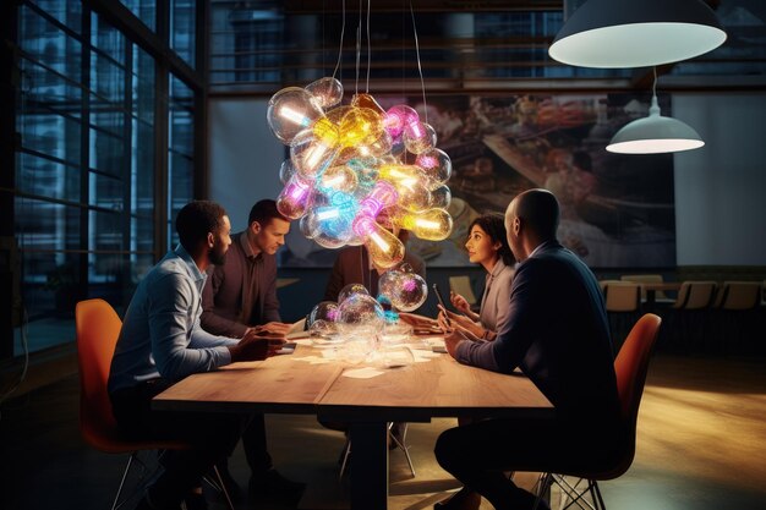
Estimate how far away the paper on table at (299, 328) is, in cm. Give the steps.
Edge pixels: (287, 333), (309, 333)
True span: about 12.0 cm
Apparent span = 309 - 287 = 22 px
Focal length: about 570 px
Distance from the camera = focal length * true span / apparent span = 570 * 12.0 / 22 = 310.9 cm
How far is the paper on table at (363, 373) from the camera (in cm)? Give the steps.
Edge pixels: (341, 375), (384, 371)
True span: about 15.6 cm
Apparent span = sqrt((384 - 341)^2 + (375 - 371)^2) = 43 px
Distance from the camera = focal length * true span / apparent span = 570 * 15.6 / 43 = 206.8 cm
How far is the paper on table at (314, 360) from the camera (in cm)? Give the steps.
Edge pixels: (293, 360), (331, 360)
True span: about 16.0 cm
Apparent span = 331 - 293 = 38 px
Distance from the camera = focal length * true span / apparent span = 570 * 16.0 / 38 = 240.0 cm
